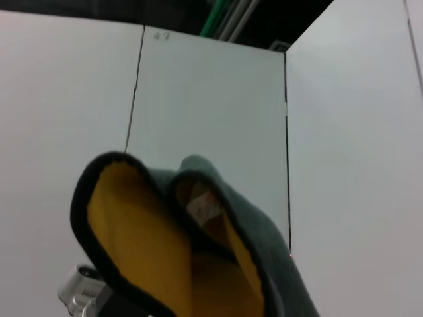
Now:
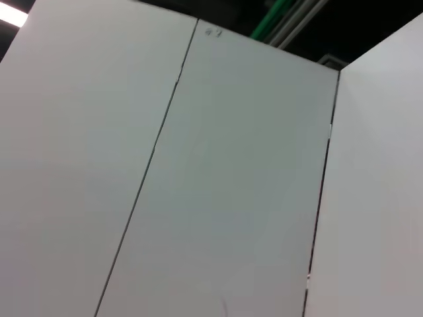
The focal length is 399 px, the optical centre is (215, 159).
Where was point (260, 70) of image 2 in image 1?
[212, 64]
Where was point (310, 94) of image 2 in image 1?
[262, 79]
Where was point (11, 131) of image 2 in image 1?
out of view
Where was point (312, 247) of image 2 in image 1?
[288, 218]
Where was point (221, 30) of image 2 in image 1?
[168, 33]
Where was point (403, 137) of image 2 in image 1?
[348, 101]
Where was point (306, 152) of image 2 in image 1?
[267, 133]
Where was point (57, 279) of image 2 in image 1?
[55, 291]
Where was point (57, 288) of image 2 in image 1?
[57, 299]
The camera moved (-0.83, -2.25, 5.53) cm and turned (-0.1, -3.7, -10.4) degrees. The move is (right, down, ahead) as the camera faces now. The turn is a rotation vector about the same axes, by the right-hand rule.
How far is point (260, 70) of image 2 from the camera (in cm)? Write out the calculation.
Match in image 1: (212, 64)
Lens distortion: small
Corrected for the turn = (212, 64) rotated by (0.1, 3.7, 10.4) degrees = (255, 66)
Shift in x = 255 - 260 = -5 px, too small to triangulate
Depth by eye ≈ 100.9 cm
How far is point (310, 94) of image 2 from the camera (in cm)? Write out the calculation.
Match in image 1: (262, 79)
Lens distortion: small
Corrected for the turn = (262, 79) rotated by (0.1, 3.7, 10.4) degrees = (302, 90)
Shift in x = 302 - 310 = -8 px, too small to triangulate
Depth by eye ≈ 103.5 cm
